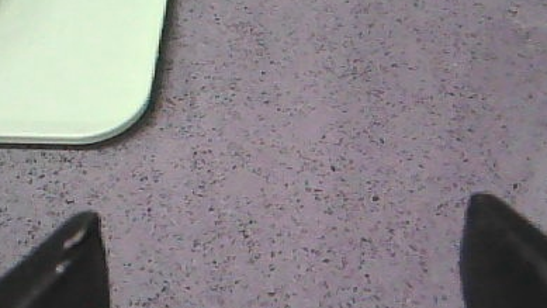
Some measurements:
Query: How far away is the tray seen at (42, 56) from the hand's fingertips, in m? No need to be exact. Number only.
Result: 0.32
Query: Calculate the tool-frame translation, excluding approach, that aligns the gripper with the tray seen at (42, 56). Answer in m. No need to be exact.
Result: 0.14 left / 0.07 down
